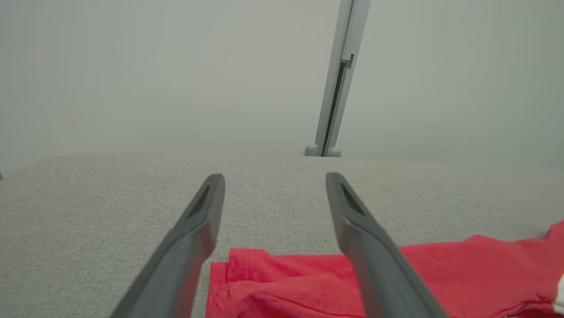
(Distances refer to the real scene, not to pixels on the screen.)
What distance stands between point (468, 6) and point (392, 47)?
7.88 inches

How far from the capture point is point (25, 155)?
0.736 meters

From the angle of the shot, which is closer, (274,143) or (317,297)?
(317,297)

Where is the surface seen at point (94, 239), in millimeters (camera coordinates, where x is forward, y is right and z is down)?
(248, -185, 79)

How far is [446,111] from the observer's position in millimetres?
746

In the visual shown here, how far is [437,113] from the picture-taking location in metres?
0.748

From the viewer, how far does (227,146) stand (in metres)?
0.772

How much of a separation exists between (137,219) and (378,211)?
280 mm

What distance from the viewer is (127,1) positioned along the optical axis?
1.868 ft

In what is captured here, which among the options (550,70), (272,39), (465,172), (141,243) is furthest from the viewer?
(550,70)

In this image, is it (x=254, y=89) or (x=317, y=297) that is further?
(x=254, y=89)

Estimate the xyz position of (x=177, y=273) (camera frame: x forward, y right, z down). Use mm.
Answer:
(64, -26, 29)

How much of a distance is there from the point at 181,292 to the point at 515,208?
0.464 meters

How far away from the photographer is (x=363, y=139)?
78.0cm

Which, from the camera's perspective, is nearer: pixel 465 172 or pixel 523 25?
pixel 465 172

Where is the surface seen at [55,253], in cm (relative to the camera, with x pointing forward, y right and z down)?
(22.9, -21.0, 8.8)

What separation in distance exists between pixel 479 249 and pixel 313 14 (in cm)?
58.0

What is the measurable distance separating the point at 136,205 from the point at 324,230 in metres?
0.218

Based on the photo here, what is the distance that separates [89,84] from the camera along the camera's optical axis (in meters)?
0.652

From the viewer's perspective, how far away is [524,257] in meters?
0.246

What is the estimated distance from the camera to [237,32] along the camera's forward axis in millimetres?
621

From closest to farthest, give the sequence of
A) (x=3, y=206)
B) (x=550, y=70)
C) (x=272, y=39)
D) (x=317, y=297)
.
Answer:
(x=317, y=297)
(x=3, y=206)
(x=272, y=39)
(x=550, y=70)

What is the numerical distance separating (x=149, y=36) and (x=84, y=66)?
7.43 inches
